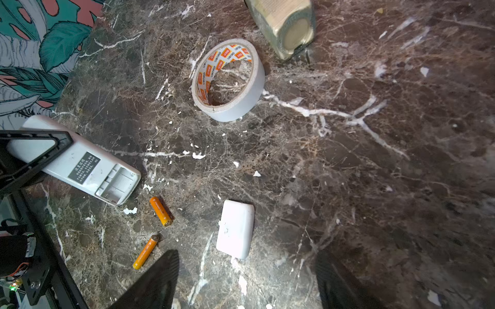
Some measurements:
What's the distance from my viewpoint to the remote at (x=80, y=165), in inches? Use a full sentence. The camera sees the remote at (x=80, y=165) at a depth of 8.7 inches.
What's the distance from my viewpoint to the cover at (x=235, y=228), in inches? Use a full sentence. The camera sees the cover at (x=235, y=228) at a depth of 6.9 inches.
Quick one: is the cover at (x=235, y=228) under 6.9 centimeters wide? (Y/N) Y
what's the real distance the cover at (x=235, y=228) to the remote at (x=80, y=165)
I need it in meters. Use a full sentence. In the real scene, the cover at (x=235, y=228) and the remote at (x=80, y=165) are separated by 0.214 meters, point to point.
